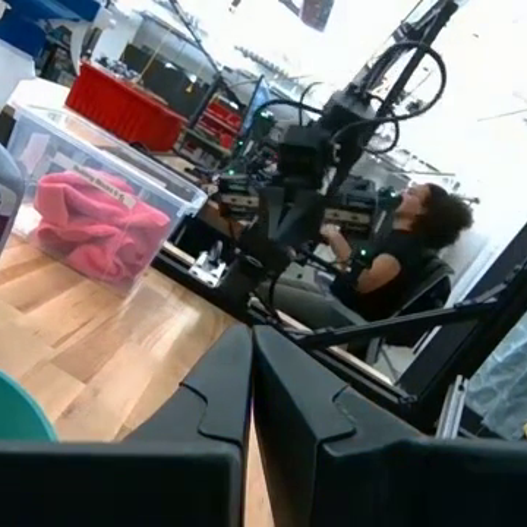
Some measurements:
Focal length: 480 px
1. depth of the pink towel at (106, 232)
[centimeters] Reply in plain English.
Roughly 59.6 centimeters from the viewpoint.
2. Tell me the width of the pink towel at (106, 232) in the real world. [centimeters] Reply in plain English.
16.5 centimeters, roughly.
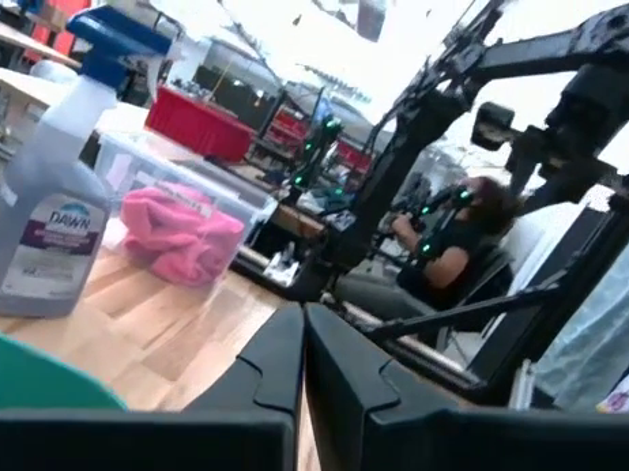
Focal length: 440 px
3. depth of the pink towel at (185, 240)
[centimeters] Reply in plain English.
Roughly 60.5 centimeters from the viewpoint.
